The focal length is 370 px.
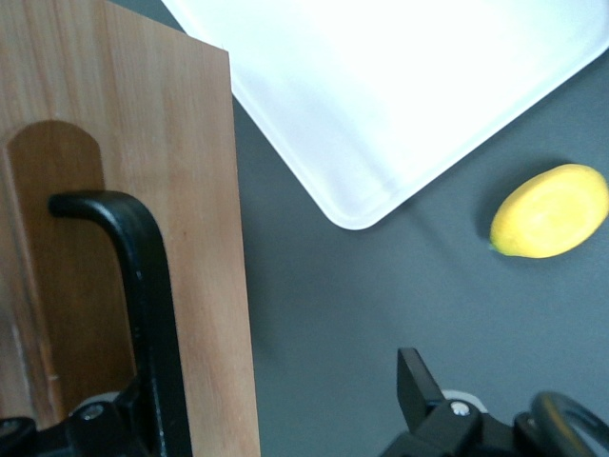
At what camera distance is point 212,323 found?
0.627 feet

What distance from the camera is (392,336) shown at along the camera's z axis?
36.9 centimetres

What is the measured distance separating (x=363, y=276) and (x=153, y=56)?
10.65 inches

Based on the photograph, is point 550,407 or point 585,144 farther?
point 585,144

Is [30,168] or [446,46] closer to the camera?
[30,168]

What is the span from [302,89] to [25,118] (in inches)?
10.48

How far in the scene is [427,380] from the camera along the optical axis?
11.2 cm

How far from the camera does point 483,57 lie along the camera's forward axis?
0.285 meters

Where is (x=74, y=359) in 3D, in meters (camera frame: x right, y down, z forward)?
(-0.079, 0.044, 0.123)

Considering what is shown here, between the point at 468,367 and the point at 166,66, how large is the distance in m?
0.350

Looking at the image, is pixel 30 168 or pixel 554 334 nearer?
pixel 30 168

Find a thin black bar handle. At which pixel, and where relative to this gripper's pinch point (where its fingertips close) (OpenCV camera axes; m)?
[142, 286], offset (-0.041, -0.036, -0.045)

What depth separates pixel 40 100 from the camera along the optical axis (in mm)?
116

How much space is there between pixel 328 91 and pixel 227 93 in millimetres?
151

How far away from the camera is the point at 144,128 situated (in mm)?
154

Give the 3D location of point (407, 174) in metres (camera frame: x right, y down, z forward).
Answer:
(0.088, -0.048, 0.327)

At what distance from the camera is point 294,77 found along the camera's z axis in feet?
1.136

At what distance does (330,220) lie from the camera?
35.7 centimetres
